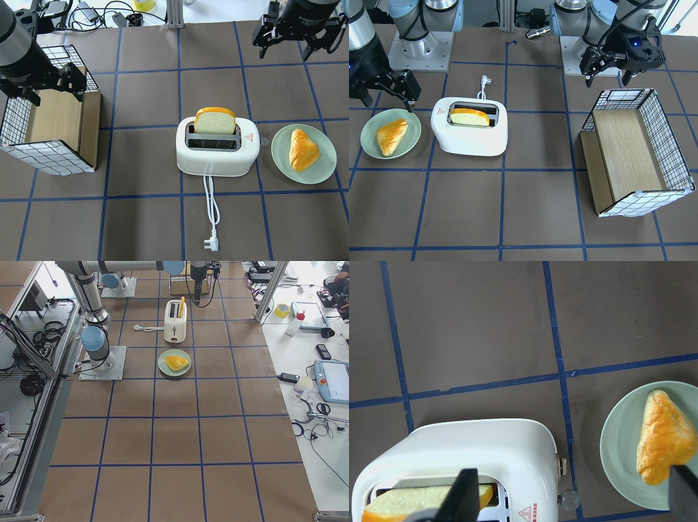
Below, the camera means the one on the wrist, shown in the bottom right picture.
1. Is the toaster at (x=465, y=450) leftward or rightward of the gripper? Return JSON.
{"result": "left"}
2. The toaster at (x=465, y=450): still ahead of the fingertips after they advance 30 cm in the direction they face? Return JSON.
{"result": false}
